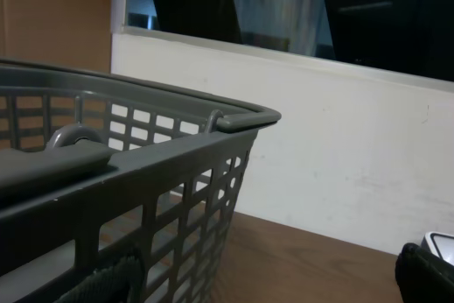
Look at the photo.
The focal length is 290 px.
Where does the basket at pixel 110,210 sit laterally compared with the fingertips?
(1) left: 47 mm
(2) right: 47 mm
1
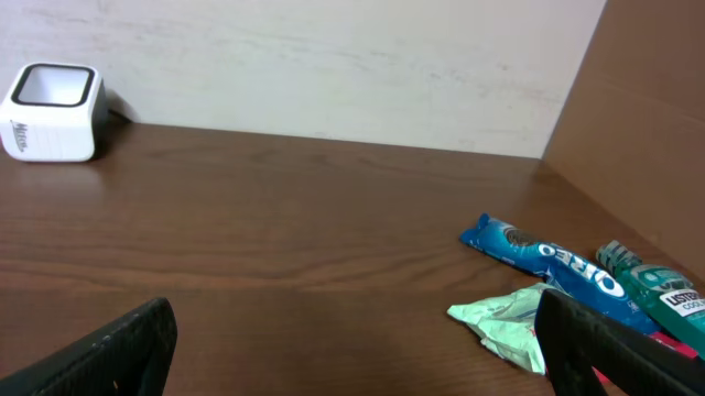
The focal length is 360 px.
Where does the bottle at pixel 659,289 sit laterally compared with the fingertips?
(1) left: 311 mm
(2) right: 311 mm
2
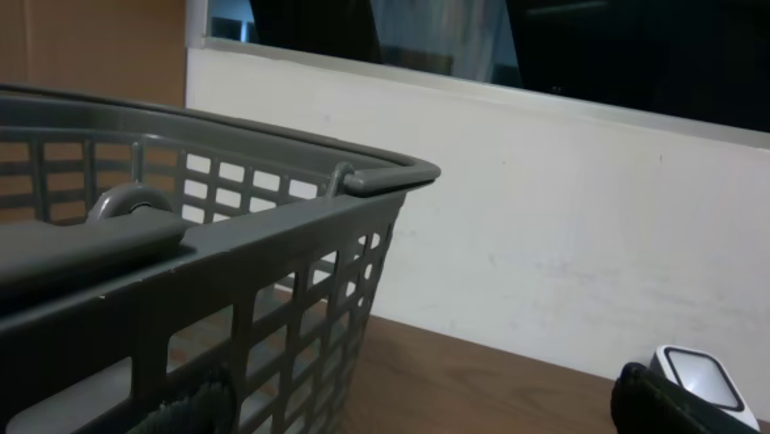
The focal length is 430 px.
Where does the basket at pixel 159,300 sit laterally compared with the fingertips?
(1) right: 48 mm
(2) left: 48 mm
2
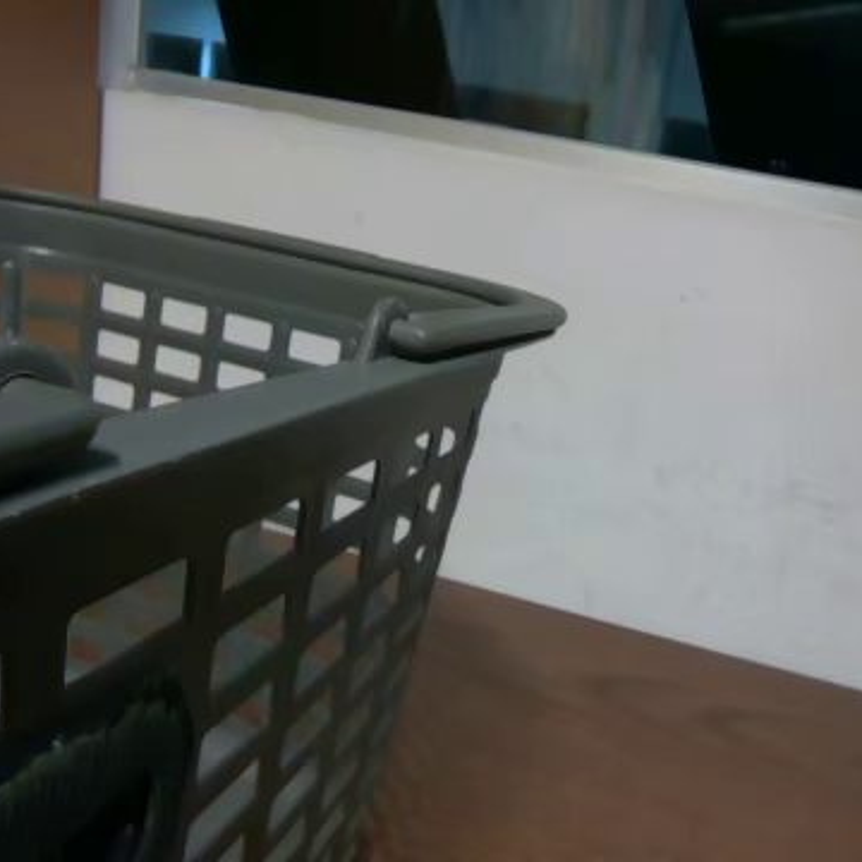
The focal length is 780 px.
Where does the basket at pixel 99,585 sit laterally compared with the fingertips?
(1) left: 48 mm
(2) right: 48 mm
1
